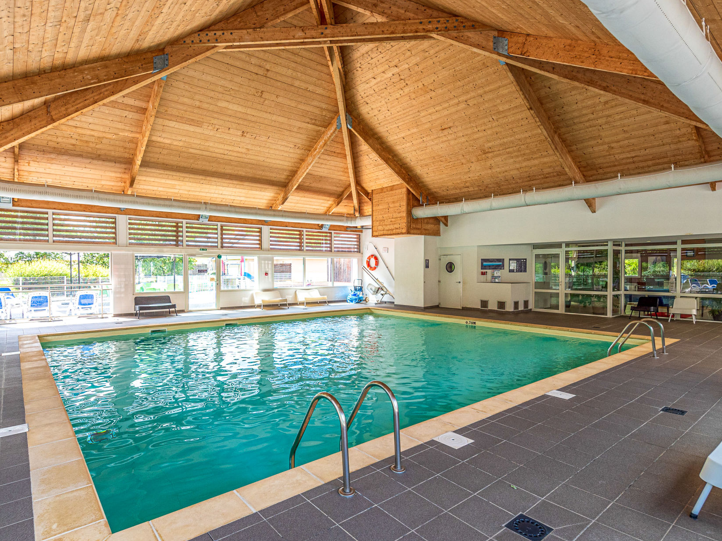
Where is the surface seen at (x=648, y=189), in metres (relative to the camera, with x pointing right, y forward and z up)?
(5.94, 8.69, 1.66)

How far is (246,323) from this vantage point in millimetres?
10858

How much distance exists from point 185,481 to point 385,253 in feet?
41.5

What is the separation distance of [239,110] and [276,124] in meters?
1.10

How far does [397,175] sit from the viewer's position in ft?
40.9

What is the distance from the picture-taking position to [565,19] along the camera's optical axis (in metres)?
5.04

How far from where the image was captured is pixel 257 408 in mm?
4668

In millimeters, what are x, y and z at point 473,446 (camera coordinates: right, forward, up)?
(849, 3095, -1330)

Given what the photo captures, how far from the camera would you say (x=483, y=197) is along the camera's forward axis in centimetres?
1253

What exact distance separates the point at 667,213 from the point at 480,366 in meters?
6.74

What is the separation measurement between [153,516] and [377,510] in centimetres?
159

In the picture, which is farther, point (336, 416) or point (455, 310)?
point (455, 310)

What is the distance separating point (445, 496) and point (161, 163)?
10.6 m

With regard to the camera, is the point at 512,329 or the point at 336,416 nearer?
the point at 336,416

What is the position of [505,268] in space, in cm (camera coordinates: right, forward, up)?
(458, 1318, 6)

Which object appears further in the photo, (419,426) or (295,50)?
(295,50)

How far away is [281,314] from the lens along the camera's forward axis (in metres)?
11.6

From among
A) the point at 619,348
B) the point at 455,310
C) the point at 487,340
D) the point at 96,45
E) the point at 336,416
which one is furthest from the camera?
the point at 455,310

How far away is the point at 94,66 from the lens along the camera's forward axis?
19.9ft

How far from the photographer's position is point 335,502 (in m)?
2.32

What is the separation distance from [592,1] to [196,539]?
3.45 metres

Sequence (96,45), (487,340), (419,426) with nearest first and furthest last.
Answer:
(419,426)
(96,45)
(487,340)

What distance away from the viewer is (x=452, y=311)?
1278cm
